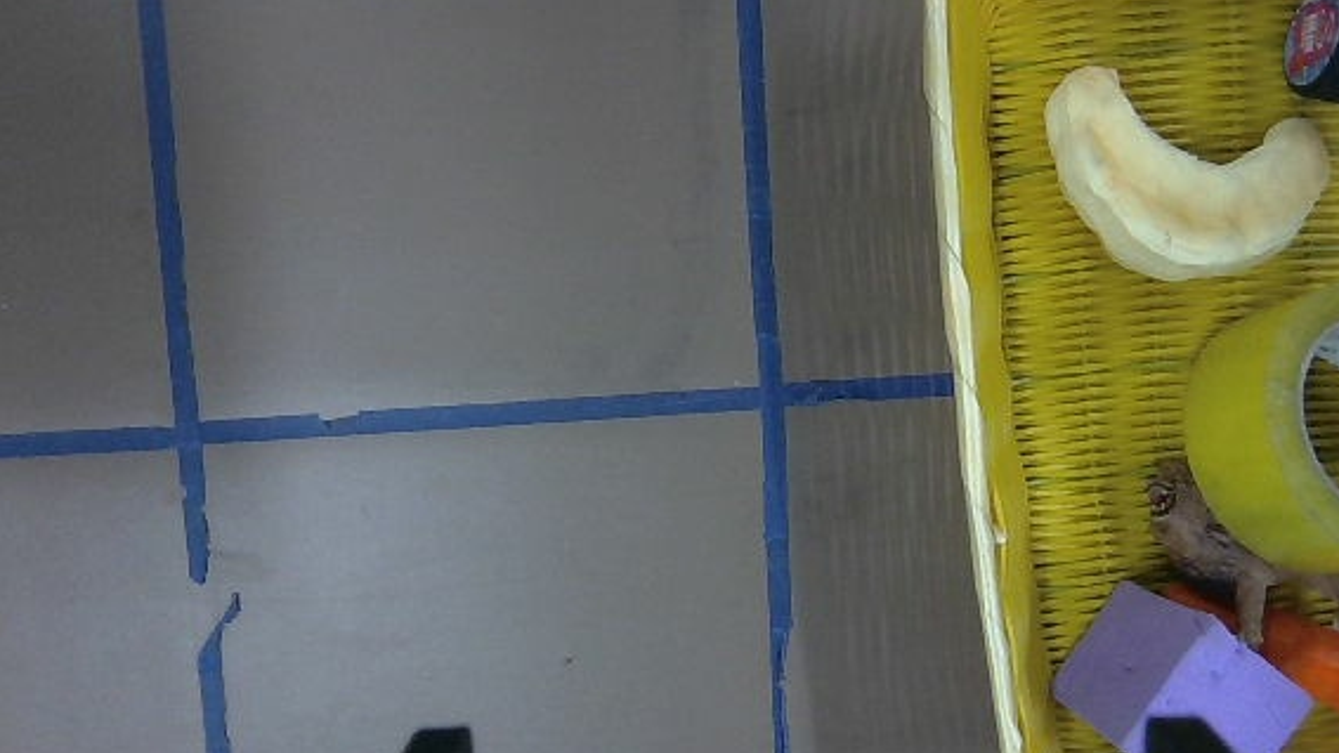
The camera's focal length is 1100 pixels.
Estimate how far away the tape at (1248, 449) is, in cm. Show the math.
Real size ≈ 11.0 cm
Edge pixels: (1328, 284), (1328, 577)
Size in the image = 577 − 284 = 293 px
Distance from the camera = focal length × real size / size in the image = 1100 × 11.0 / 293 = 41.3 cm
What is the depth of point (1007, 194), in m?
0.453
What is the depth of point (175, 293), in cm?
44.8
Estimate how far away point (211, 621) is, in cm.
46.0
